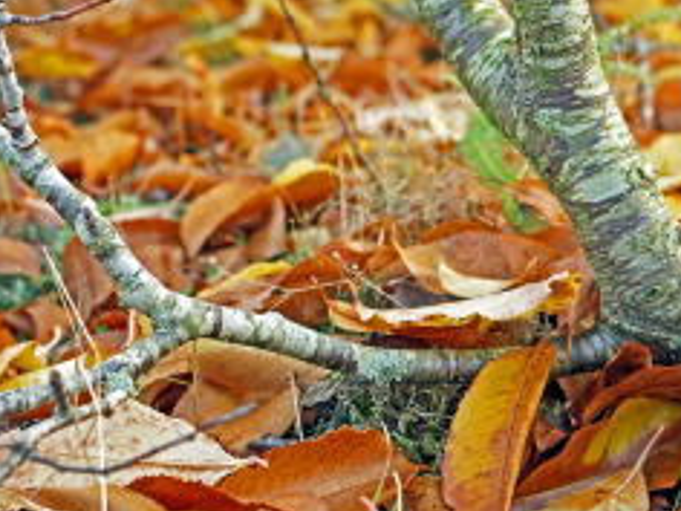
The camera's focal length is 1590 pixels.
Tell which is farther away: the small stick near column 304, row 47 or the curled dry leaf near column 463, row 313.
The small stick is farther.
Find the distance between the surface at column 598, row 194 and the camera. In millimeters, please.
528 mm from the camera.
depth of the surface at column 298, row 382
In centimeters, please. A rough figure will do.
Somewhere near 57 cm.
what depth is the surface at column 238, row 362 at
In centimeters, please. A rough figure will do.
Roughly 57 cm from the viewpoint.
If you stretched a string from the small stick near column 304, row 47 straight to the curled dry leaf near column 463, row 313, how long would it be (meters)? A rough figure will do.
Around 0.16 m.
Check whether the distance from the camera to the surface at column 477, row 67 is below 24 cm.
no
